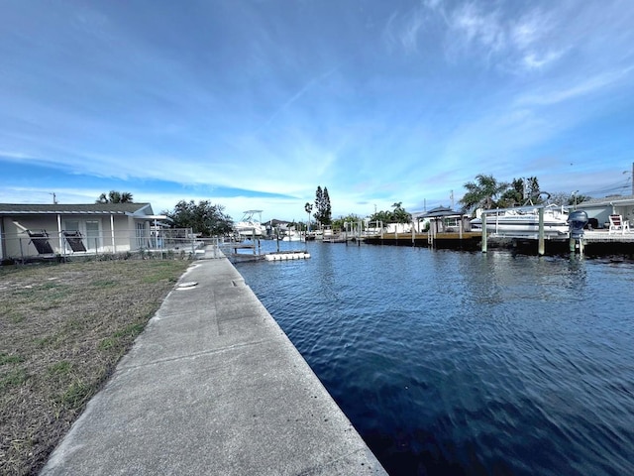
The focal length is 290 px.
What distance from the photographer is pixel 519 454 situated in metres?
3.02

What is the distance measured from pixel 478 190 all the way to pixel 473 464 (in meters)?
53.0

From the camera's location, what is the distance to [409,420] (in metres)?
3.56

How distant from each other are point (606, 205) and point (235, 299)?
1525 inches

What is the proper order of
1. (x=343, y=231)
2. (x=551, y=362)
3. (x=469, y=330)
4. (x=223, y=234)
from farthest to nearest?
(x=343, y=231), (x=223, y=234), (x=469, y=330), (x=551, y=362)

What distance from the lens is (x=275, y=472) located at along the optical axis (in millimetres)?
1833

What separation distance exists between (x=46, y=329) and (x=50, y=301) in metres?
2.61

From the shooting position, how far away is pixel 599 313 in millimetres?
7199

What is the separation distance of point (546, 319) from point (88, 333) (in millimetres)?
9258

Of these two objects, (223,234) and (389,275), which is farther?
(223,234)

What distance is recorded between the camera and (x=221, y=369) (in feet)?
11.0

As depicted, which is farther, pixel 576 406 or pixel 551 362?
pixel 551 362

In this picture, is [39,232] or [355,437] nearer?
[355,437]

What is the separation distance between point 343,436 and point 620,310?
9.07 meters

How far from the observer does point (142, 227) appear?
2288 cm

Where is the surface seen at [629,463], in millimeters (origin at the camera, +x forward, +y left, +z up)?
(2861, -3046, -2196)

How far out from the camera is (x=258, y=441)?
213 cm

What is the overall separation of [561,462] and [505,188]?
181 feet

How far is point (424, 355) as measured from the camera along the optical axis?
17.4ft

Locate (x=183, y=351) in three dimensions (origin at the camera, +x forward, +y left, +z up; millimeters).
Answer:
(3918, 1778, -1514)

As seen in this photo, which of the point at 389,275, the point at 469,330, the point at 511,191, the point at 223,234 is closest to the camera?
the point at 469,330

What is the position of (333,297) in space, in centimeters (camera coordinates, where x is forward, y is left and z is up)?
(1046, -58, -210)

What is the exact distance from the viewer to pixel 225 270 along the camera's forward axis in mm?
12672
